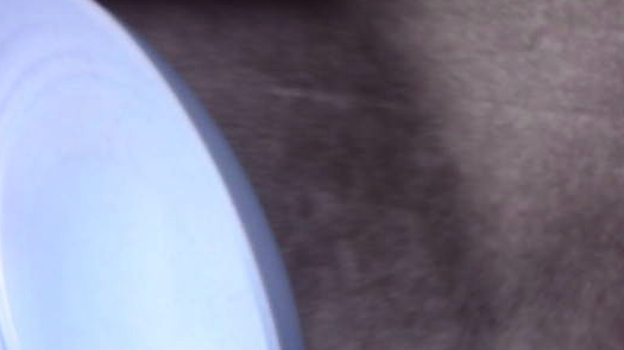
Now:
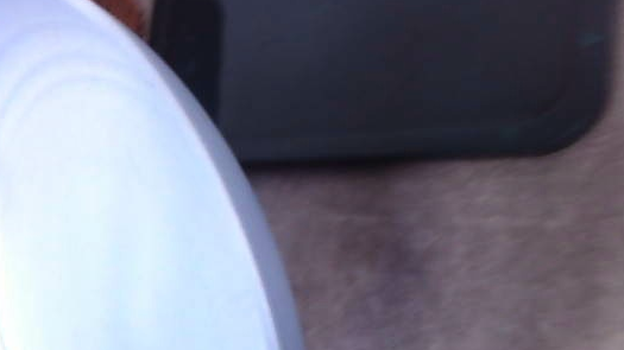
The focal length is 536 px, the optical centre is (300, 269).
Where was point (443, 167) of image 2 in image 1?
[488, 6]
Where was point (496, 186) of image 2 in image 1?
[593, 52]
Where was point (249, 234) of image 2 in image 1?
moved
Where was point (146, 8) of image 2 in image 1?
out of view
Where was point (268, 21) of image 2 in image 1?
out of view
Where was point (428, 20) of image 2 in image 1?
out of view
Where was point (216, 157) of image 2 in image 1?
moved
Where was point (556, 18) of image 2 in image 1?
out of view
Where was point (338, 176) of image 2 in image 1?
[287, 15]
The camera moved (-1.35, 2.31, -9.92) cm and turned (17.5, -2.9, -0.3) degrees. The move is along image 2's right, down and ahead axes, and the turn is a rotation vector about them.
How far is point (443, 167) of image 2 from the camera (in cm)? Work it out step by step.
Match in image 1: (488, 6)
Lens distortion: small
With the camera's turn undone = (488, 6) rotated by (-17.5, 2.9, 0.3) degrees = (501, 186)
Parallax in x = 501 − 443 = 58 px
Pixels from centre = 501 − 300 = 201 px
Depth = (focal length × move right − pixels from centre × move ahead) / parallax = (536 × (-1.35) − 201 × (-9.92)) / 58 = (-723.6 − (-1993.92)) / 58 = 1270.32 / 58 = 21.9 cm
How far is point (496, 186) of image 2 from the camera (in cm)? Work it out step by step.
Match in image 1: (593, 52)
Lens distortion: small
With the camera's turn undone = (593, 52) rotated by (-17.5, 2.9, 0.3) degrees = (607, 225)
Parallax in x = 607 − 496 = 111 px
Pixels from centre = 607 − 300 = 307 px
Depth = (focal length × move right − pixels from centre × move ahead) / parallax = (536 × (-1.35) − 307 × (-9.92)) / 111 = (-723.6 − (-3045.44)) / 111 = 2321.84 / 111 = 20.9 cm
